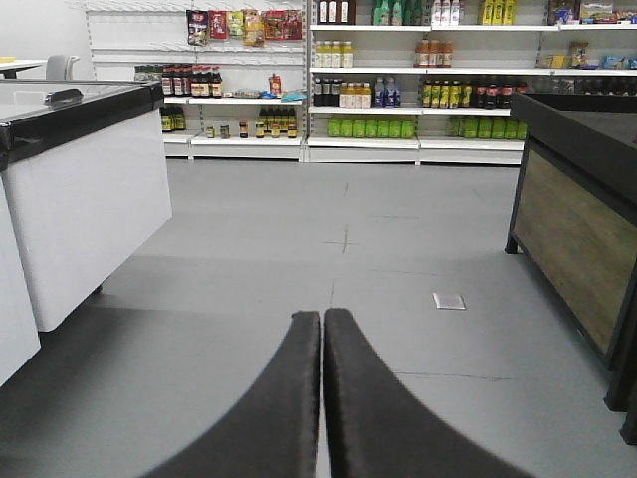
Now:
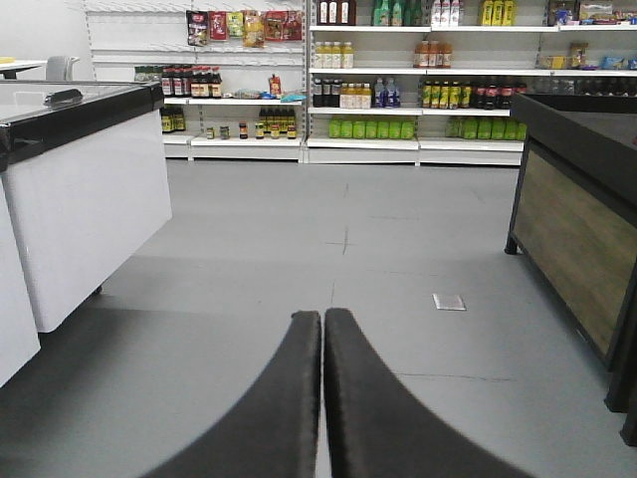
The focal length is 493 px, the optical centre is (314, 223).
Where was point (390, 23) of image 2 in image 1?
[390, 22]
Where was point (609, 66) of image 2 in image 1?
[609, 65]
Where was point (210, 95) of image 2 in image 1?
[210, 94]
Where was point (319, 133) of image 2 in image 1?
[320, 133]
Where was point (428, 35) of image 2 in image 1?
[428, 34]
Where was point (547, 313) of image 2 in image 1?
[547, 312]
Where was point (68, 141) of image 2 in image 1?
[68, 140]
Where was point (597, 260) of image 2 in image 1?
[597, 259]
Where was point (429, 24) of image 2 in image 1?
[429, 23]
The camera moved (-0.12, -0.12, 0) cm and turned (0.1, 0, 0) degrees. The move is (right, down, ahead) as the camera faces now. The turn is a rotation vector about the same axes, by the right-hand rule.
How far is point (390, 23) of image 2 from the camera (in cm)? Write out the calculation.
Match in image 1: (390, 22)
Lens distortion: small
Without the rotation = (390, 22) rotated by (-0.1, 0, 0) degrees = (390, 23)
Shift in x = 390 - 390 = 0 px, too small to triangulate
Estimated depth ≈ 372.3 cm
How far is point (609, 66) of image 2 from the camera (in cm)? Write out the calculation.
Match in image 1: (609, 65)
Lens distortion: small
Without the rotation = (609, 65) rotated by (-0.1, 0, 0) degrees = (609, 66)
Shift in x = 609 - 609 = 0 px, too small to triangulate
Estimated depth ≈ 382.2 cm
